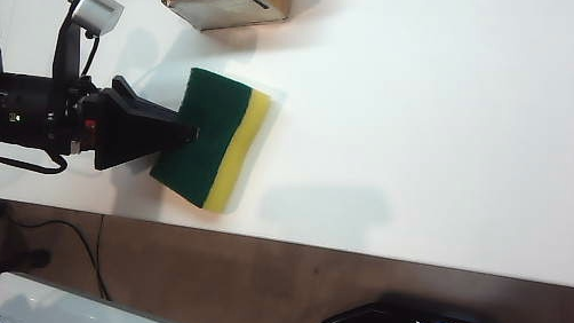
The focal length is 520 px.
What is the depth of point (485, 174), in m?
0.312
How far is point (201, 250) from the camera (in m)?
1.473
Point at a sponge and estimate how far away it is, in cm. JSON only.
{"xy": [228, 111], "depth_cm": 41.0}
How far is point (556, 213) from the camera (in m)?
0.287
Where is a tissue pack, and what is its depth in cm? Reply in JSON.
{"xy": [240, 0], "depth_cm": 40.4}
